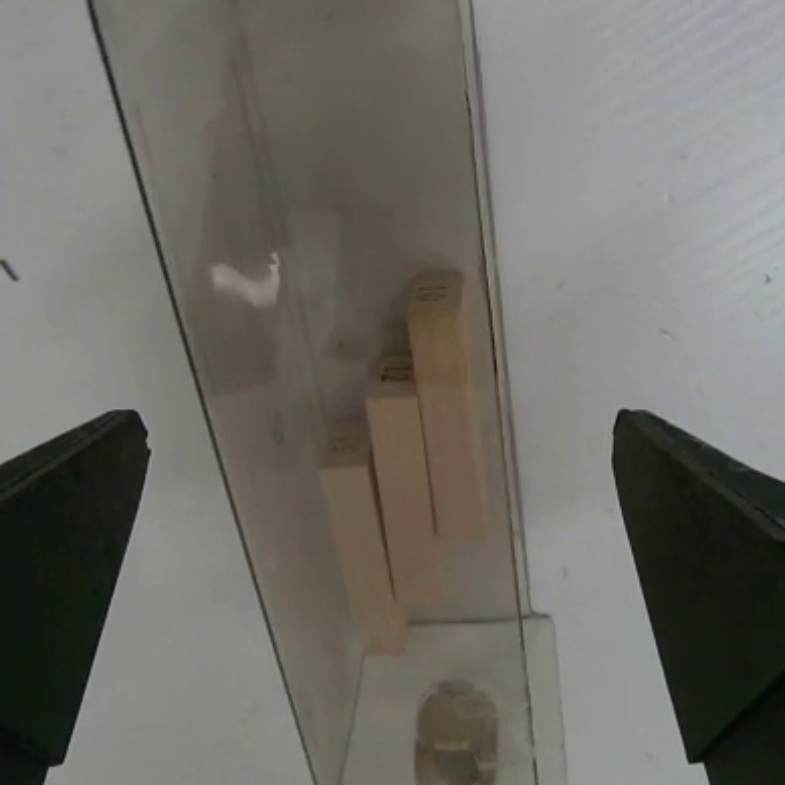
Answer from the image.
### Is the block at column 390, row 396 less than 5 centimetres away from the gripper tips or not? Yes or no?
no

